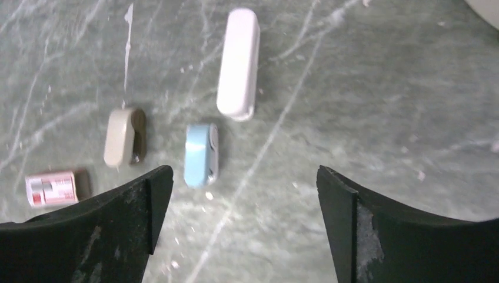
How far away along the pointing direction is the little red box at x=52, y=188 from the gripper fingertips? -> around 6.7 cm
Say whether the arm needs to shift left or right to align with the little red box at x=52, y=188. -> left
